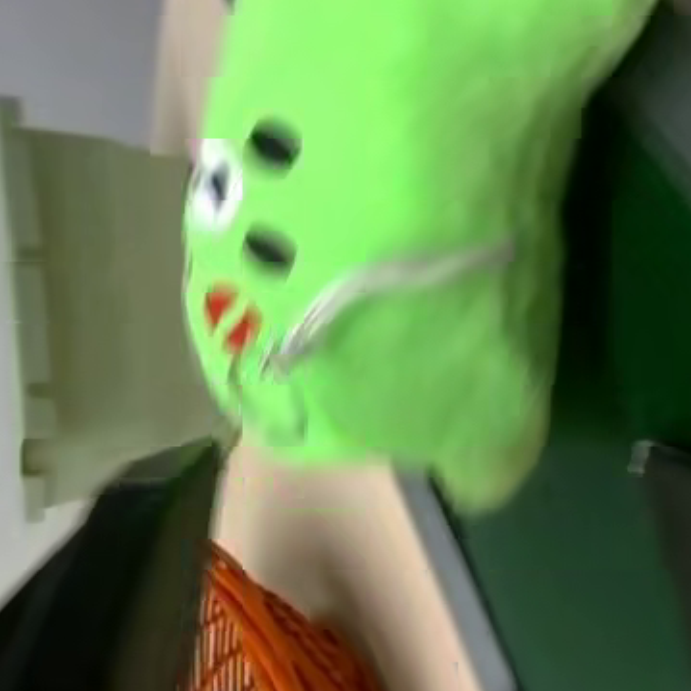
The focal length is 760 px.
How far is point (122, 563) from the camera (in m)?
0.072
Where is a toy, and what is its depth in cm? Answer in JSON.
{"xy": [387, 243], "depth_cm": 9.5}
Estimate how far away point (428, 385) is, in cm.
10.4
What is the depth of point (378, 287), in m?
0.097
